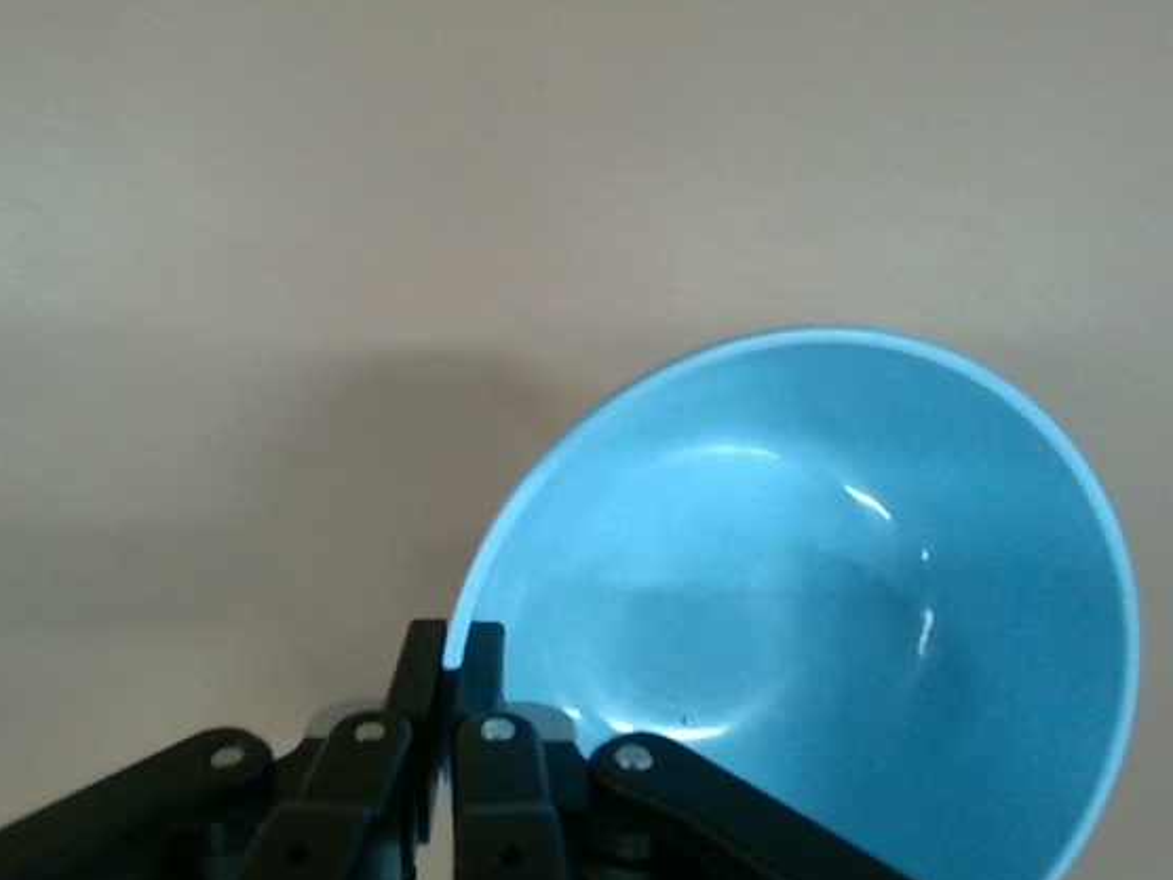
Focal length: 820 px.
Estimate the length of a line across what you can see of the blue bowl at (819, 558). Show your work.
Actual span ≈ 12.2 cm
Edge pixels: (539, 462), (1134, 695)
Apparent span = √((1134 - 539)² + (695 - 462)²) = 639 px
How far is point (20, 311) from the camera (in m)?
0.26
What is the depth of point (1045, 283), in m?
0.29
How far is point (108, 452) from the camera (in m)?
0.27
